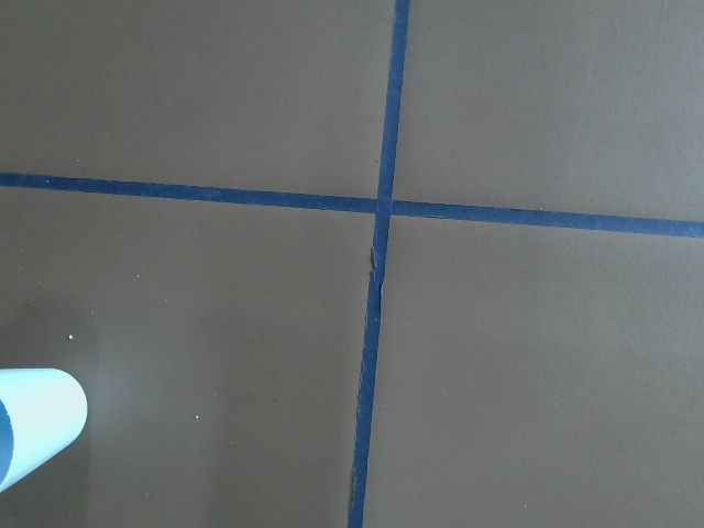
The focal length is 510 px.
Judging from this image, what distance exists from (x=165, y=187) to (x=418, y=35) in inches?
8.16

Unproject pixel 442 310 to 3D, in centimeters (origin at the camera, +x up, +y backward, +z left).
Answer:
(-3.3, -34.3, -6.0)

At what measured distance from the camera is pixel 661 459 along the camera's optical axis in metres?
0.327

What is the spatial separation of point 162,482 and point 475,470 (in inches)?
8.49

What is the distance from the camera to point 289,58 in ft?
1.179

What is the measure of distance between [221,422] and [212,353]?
48mm

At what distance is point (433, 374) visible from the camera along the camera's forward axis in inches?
13.45

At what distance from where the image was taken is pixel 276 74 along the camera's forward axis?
36.0 centimetres

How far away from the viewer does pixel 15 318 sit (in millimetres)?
369

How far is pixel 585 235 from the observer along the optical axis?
337 millimetres

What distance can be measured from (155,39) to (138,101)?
0.047 metres

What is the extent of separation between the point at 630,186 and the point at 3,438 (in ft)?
1.332

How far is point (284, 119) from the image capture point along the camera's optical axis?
35.8cm

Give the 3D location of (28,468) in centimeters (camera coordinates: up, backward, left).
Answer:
(-12.0, -29.4, 18.9)

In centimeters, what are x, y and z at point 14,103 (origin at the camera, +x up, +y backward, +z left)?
(11.8, -37.6, 25.1)

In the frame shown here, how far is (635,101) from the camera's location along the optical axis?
33.8 cm

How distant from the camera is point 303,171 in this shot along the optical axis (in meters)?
0.355

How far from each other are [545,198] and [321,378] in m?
0.194
